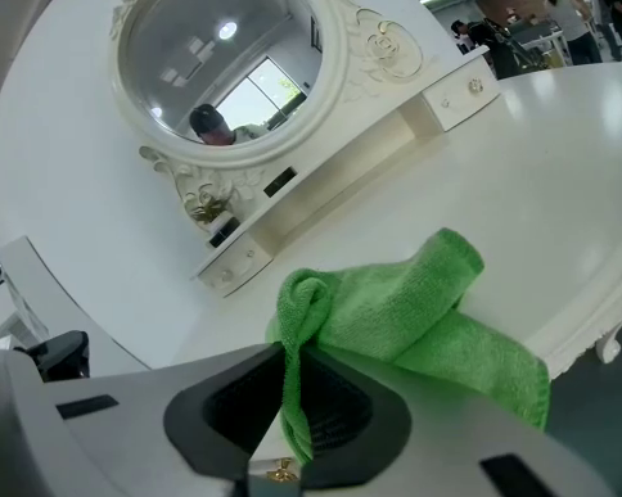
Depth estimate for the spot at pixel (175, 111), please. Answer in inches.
Somewhere near 14.1 inches.
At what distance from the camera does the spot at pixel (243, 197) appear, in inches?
The depth is 16.5 inches.
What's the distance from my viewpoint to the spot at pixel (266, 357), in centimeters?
Roughly 8.6 centimeters.
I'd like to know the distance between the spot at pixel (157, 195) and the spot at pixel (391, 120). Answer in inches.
Around 24.5 inches, point to point.
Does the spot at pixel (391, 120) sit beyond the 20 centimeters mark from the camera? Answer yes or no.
Yes.
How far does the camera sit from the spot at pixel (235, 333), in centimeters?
24.6 centimeters.
